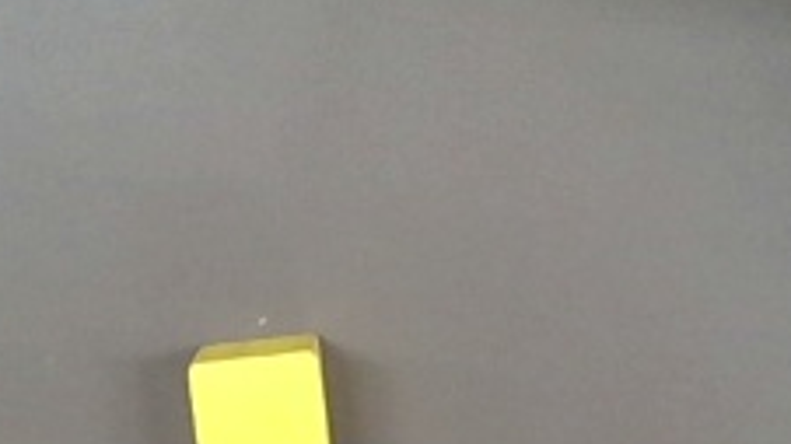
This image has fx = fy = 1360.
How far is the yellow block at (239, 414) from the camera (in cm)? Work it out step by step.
Real span: about 5.1 cm
Opposite edges: (192, 419), (325, 406)
Span in pixels = sqrt((325 - 192)^2 + (419 - 406)^2) = 134 px
Distance from the camera = focal length * real span / span in pixels = 1360 * 5.1 / 134 = 51.8 cm
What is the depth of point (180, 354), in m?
0.564
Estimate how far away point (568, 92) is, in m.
0.542
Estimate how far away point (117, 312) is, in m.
0.561
